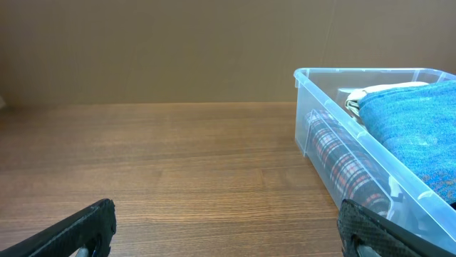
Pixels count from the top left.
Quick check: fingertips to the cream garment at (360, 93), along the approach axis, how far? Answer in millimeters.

Estimated 258 mm.

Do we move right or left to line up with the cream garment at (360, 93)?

The cream garment at (360, 93)? right.

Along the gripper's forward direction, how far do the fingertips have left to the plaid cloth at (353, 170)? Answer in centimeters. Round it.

The plaid cloth at (353, 170) is 15 cm ahead.

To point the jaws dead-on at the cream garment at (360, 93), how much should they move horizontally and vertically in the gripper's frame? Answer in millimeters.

The gripper should go 194 mm right and 29 mm down.

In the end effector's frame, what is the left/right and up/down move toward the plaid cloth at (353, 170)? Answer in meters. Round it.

To center the plaid cloth at (353, 170) on the tool axis, the gripper moves 0.14 m right and 0.09 m down.

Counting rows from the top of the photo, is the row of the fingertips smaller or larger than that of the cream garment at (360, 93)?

The row number is larger for the fingertips.

